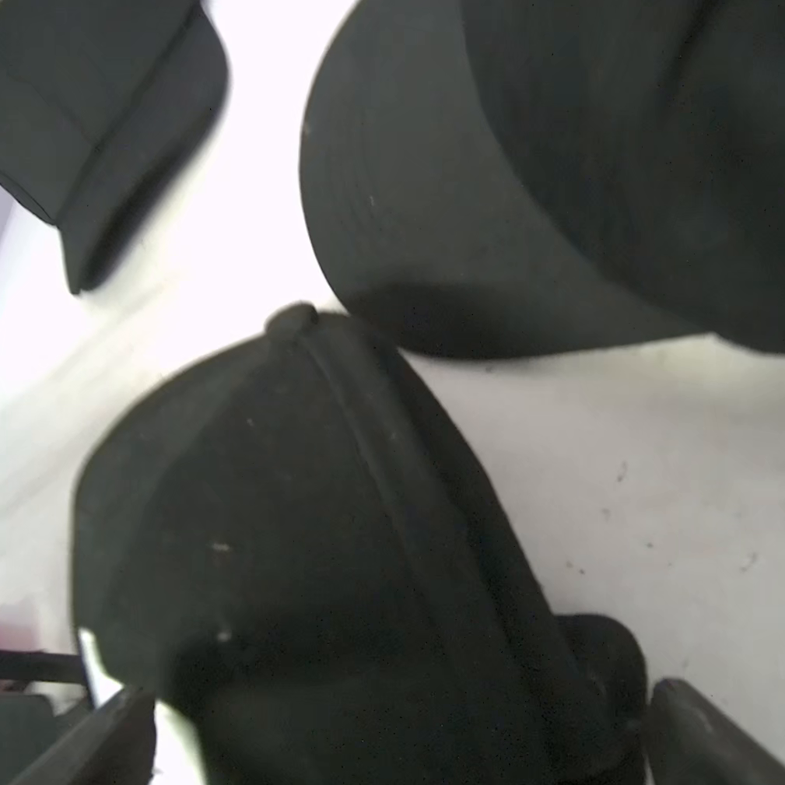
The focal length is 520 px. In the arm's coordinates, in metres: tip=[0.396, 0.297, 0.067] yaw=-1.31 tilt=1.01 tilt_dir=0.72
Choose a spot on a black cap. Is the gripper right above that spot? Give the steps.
Black cap: at (96, 68)
Where the gripper would land: (399, 712)
Gap right in the picture: about -0.212 m
Gap up in the picture: about 0.310 m
Picture right, in the arm's axes = (cos(yaw), sin(yaw)) = (cos(-1.31), sin(-1.31)) = (0.258, -0.966)
Picture up, in the arm's axes = (-sin(yaw), cos(yaw)) = (0.966, 0.258)
Move = gap right * picture right + gap up * picture up = -0.212 * (0.258, -0.966) + 0.310 * (0.966, 0.258) = (0.245, 0.285) m
Goal = tip + move = (0.396, 0.297) + (0.245, 0.285) = (0.641, 0.582) m
Distance to move = sqrt(0.245^2 + 0.285^2) = 0.376 m
Lined up (within 0.02 m)? 0.376 >= 0.02, so no
